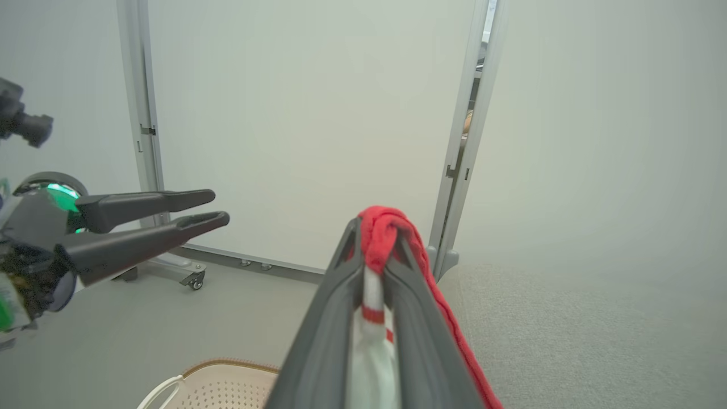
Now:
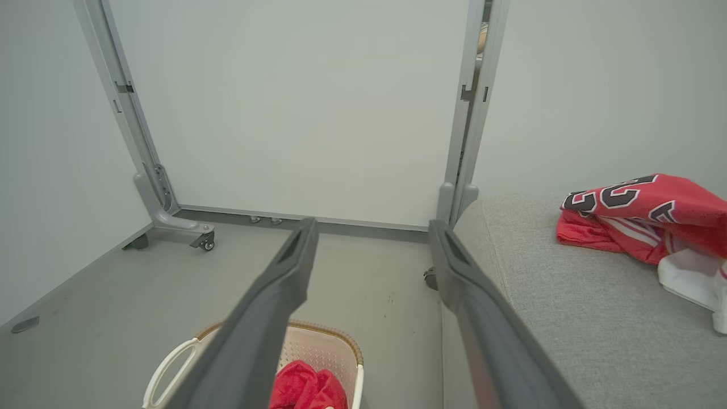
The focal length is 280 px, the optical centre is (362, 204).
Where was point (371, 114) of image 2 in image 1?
[368, 179]
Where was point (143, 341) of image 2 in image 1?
[119, 376]
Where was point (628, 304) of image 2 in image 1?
[569, 369]
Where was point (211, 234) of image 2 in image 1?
[202, 273]
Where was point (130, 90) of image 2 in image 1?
[153, 132]
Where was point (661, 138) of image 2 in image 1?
[619, 224]
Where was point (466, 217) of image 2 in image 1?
[445, 280]
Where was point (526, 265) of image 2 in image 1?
[489, 329]
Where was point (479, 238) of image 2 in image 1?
[453, 301]
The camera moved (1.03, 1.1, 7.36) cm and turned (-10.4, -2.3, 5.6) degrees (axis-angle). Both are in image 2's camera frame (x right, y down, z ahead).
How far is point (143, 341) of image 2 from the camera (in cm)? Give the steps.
In image 1: (119, 376)
Lens distortion: too large to triangulate
Depth ~ 63.4 cm
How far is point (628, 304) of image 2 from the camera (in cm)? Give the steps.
In image 1: (569, 369)
Lens distortion: too large to triangulate
Depth ~ 26.9 cm
